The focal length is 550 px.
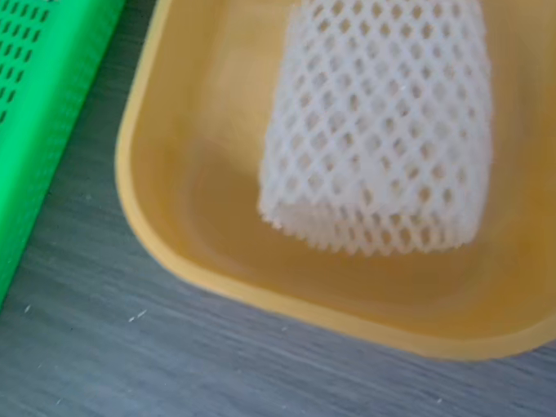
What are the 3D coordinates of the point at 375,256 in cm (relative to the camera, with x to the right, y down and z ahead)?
(3.8, 2.0, 26.4)

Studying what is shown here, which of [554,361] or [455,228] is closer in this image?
[455,228]

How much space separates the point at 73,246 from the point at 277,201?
0.110 meters

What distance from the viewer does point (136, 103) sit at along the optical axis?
21.2 cm

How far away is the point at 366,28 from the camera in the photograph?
9.98 inches

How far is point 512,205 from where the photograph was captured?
269 millimetres

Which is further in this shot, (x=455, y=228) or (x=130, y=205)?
(x=455, y=228)

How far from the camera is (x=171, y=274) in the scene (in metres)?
0.263

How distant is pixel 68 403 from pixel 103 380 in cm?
2.0

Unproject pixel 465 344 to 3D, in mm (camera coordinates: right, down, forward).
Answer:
(54, 40, 195)

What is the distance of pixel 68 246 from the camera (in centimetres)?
26.6

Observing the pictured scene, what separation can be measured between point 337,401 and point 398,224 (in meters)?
0.076

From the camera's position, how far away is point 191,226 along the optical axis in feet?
0.859

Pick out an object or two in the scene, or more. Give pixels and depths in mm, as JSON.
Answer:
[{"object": "yellow tub", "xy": [155, 83], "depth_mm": 222}]

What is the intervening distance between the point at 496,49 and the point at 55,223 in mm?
215

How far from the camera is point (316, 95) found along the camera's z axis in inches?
9.44

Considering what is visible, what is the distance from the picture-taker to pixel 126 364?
0.253 m

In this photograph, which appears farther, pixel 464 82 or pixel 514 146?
pixel 514 146
